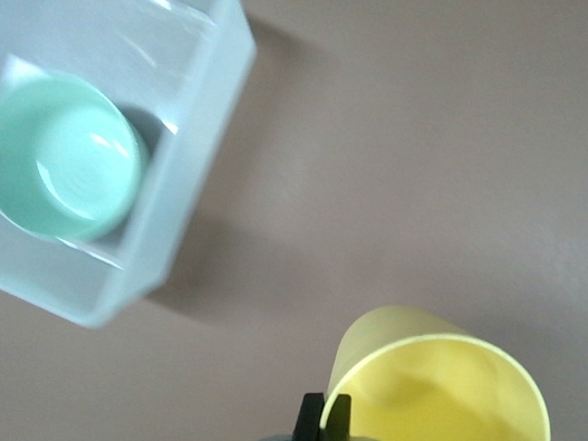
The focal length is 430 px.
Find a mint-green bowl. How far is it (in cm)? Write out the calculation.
Position in the image: (70, 159)
Endpoints: (70, 76), (70, 238)
Size in pixels = 238 - 76 = 162 px
Real size: about 12.3 cm
Distance = focal length * real size / size in pixels = 430 * 12.3 / 162 = 32.6 cm
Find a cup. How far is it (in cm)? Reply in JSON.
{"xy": [432, 390], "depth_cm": 21.6}
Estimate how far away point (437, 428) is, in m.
0.199
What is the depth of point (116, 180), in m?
0.356
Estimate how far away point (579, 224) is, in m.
0.355
